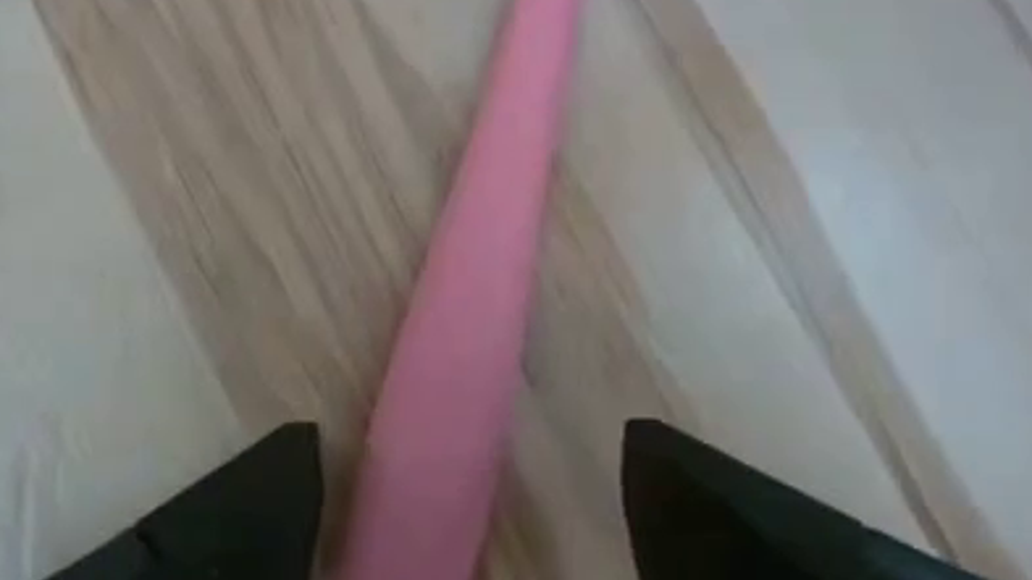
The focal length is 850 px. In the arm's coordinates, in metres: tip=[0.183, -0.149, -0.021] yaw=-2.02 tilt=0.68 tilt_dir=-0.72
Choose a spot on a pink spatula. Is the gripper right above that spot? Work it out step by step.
Pink spatula: at (473, 308)
Spot straight below the gripper: (472, 463)
Offset right in the picture ≈ -0.004 m
Offset up in the picture ≈ 0.016 m
Picture right, in the arm's axes = (cos(yaw), sin(yaw)) = (cos(-2.02), sin(-2.02)) = (-0.434, -0.901)
Picture up, in the arm's axes = (-sin(yaw), cos(yaw)) = (0.901, -0.434)
Move = offset right * picture right + offset up * picture up = -0.004 * (-0.434, -0.901) + 0.016 * (0.901, -0.434) = (0.016, -0.003) m
Target = tip + move = (0.183, -0.149) + (0.016, -0.003) = (0.199, -0.152) m
Length of the move = sqrt(0.016^2 + (-0.003)^2) = 0.016 m
Lined up (within 0.02 m)? 0.016 < 0.02, so yes
